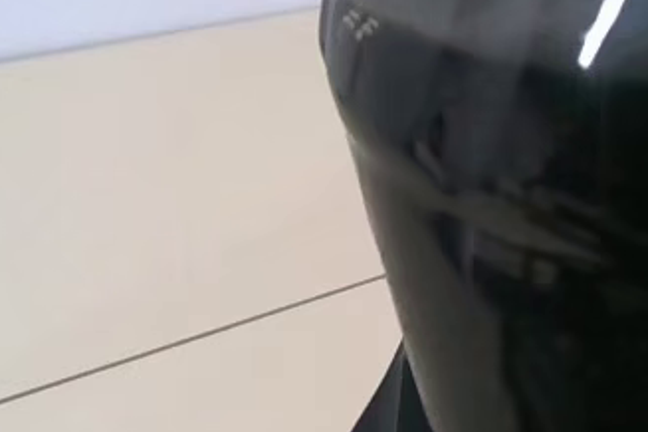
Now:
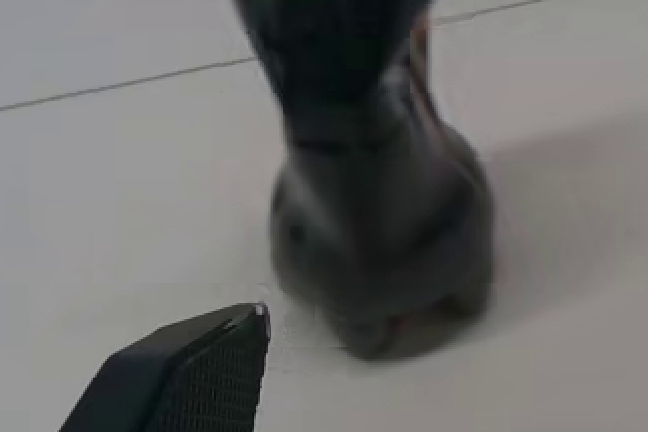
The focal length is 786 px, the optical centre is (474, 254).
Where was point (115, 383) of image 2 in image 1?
on the gripper
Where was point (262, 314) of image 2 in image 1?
on the gripper
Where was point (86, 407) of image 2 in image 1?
on the gripper
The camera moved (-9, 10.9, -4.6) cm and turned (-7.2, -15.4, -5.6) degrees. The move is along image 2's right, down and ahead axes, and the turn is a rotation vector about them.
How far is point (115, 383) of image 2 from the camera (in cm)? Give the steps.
Match in image 1: it moves with the camera, so can't triangulate
Depth by eye ~ 7.2 cm
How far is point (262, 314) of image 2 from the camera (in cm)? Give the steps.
Match in image 1: it moves with the camera, so can't triangulate
Depth by eye ~ 10.4 cm
